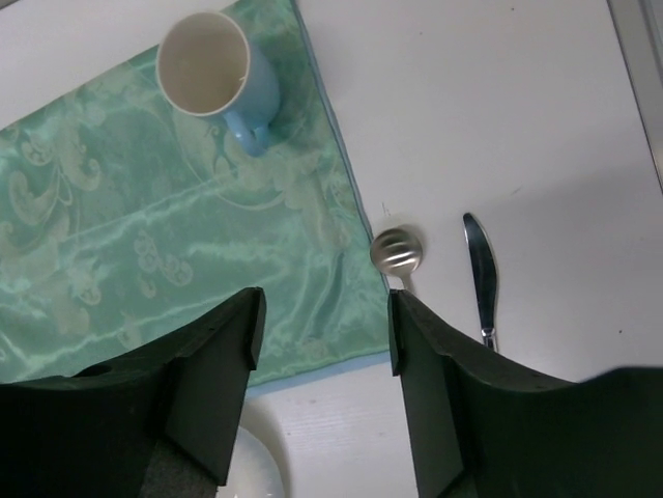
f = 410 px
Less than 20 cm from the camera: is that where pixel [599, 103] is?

No

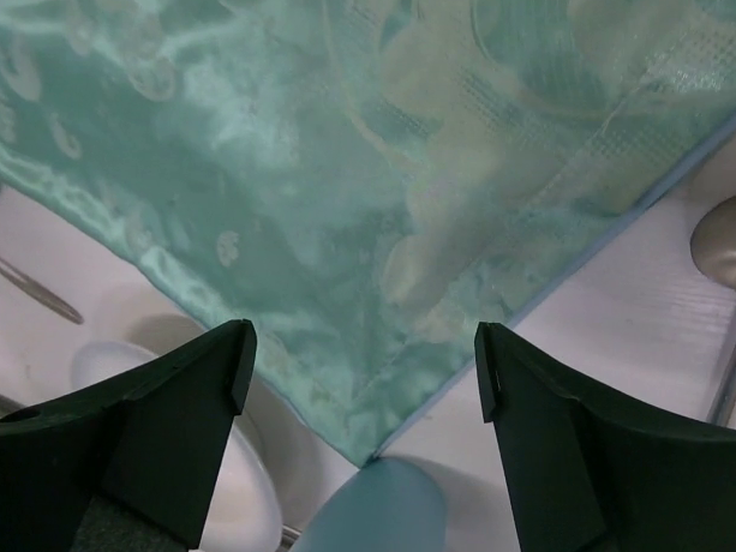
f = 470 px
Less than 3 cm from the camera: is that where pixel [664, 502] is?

No

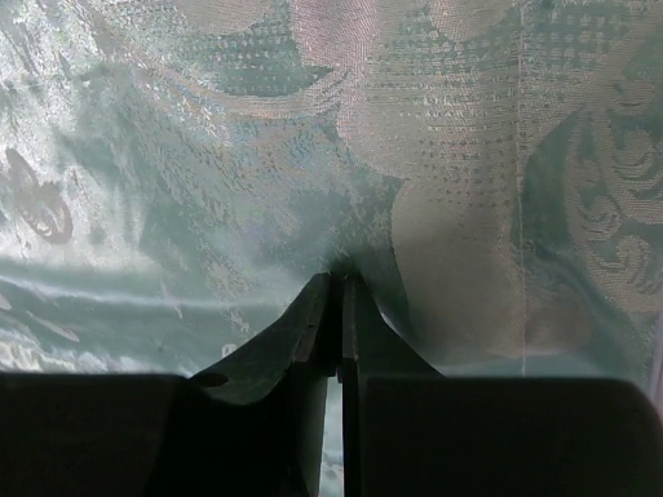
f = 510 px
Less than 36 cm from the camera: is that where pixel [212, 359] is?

Yes

